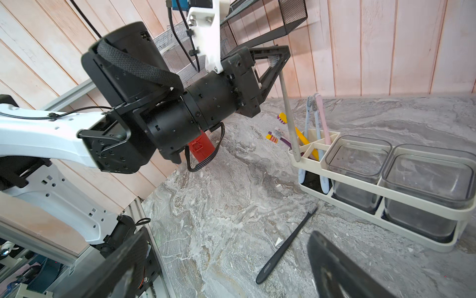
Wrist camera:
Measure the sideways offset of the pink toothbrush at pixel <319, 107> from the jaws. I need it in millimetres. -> The off-center distance of the pink toothbrush at pixel <319, 107> from the gripper centerline is 178 millimetres to the right.
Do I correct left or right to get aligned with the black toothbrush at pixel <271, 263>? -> To bring the tool in line with the black toothbrush at pixel <271, 263>, nudge it right.
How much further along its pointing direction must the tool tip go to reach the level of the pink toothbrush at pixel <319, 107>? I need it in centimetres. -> To be level with the pink toothbrush at pixel <319, 107>, the gripper must still advance 26.5 centimetres.
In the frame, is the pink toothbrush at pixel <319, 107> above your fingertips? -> Yep.
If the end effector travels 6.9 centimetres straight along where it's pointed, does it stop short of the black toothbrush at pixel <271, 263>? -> Yep.
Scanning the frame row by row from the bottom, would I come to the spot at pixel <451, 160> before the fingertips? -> Nope.
